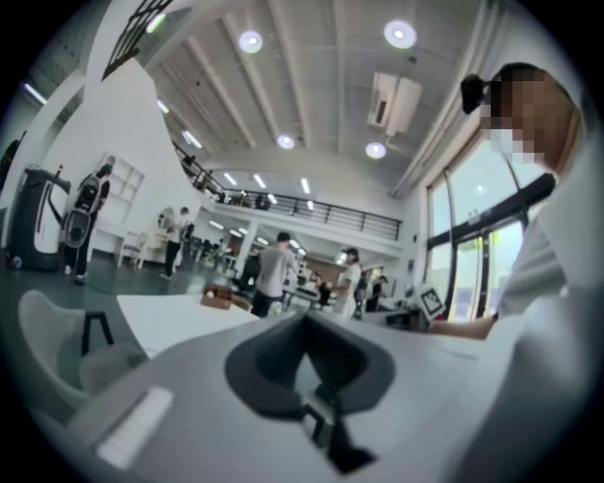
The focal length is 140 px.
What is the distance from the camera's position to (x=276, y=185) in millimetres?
7812

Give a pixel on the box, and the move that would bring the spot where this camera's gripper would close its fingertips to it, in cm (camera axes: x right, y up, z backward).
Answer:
[219, 297], offset (-53.8, -30.3, -69.3)

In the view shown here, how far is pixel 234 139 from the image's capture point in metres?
5.485

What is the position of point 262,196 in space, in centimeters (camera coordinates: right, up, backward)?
(-171.8, 198.7, -592.0)

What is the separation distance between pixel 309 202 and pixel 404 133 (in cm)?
380.6

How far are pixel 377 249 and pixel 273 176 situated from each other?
20.255 feet

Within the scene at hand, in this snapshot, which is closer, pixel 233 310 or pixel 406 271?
pixel 233 310

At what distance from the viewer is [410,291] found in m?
2.522

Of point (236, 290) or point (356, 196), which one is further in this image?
point (356, 196)

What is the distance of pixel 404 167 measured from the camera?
4125 millimetres

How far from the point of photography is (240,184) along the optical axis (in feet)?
28.024

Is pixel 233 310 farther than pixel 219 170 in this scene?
No

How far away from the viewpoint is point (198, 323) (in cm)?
53.3

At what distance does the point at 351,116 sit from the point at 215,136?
6105 millimetres

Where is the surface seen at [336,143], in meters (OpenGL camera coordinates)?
(1.324, 3.816, -4.788)

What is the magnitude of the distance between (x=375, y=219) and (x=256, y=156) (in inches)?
228.32

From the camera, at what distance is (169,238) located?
2.503 metres

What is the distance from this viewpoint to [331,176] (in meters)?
4.999
